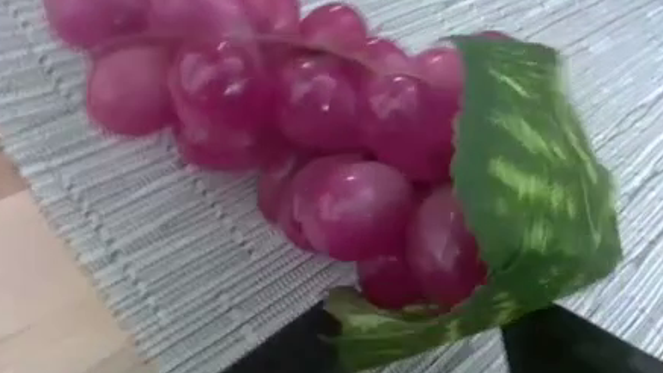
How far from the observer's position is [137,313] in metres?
0.108

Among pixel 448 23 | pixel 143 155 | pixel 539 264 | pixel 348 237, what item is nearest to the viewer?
pixel 539 264

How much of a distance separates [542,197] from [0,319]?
10.5cm

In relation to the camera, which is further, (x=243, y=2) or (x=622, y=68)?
(x=622, y=68)

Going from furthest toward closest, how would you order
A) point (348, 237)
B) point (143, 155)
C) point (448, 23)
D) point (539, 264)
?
point (448, 23) → point (143, 155) → point (348, 237) → point (539, 264)

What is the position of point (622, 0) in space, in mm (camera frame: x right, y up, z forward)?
(139, 89, 226)

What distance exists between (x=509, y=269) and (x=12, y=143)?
4.48 inches

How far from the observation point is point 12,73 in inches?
5.15

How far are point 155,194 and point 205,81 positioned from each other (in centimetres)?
4.0

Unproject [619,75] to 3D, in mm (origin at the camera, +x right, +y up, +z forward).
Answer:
(120, 47, 196)

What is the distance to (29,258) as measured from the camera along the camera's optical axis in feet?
0.358

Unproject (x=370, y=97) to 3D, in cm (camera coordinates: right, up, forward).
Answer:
(0.8, 1.7, 9.8)

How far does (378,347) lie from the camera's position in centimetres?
8.7

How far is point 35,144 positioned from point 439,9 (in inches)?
5.46

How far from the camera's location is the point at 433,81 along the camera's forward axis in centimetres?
9.8

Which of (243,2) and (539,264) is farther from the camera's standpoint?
(243,2)

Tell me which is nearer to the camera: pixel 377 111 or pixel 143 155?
pixel 377 111

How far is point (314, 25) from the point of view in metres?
0.115

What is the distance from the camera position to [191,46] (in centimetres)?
10.0

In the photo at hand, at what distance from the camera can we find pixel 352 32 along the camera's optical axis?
11.5 centimetres

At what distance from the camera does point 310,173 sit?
10.2 cm

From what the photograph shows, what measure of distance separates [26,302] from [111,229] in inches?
0.86

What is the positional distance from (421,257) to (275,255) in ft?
0.145
